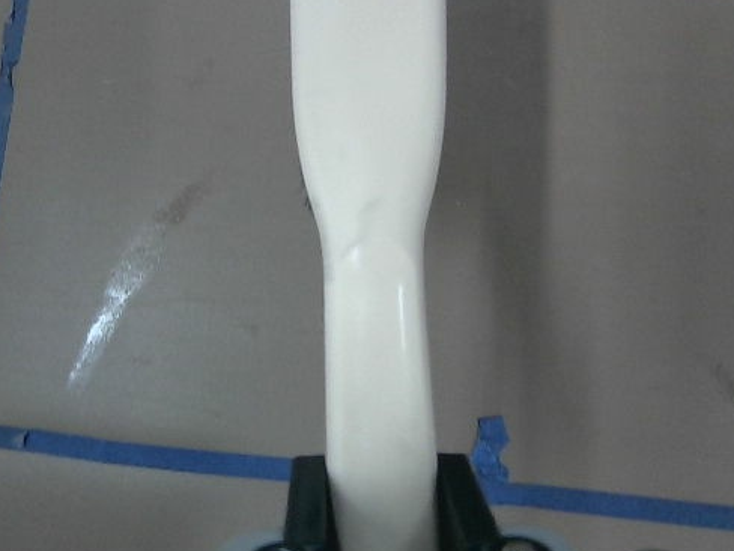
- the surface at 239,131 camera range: 31.8 cm.
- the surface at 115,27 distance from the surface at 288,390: 18.9 cm.
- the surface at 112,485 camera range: 30.8 cm.
